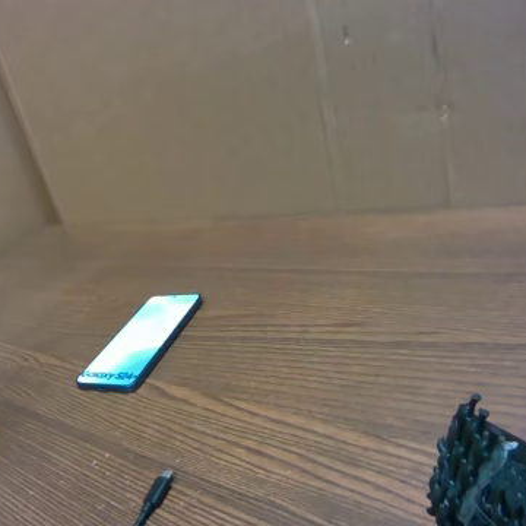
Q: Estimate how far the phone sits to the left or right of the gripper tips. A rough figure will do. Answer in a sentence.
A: Compared with the fingertips, the phone sits off to the side by 4 inches left.
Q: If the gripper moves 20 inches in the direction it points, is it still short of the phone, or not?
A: nope
